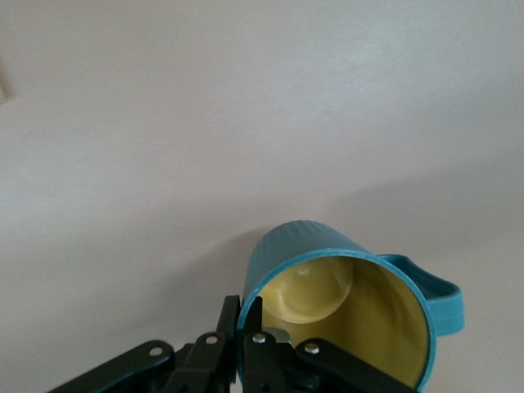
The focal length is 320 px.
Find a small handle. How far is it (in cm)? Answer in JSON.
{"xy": [443, 295], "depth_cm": 16.3}
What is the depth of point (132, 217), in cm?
30.2
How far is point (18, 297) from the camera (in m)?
0.310
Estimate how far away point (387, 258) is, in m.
0.214
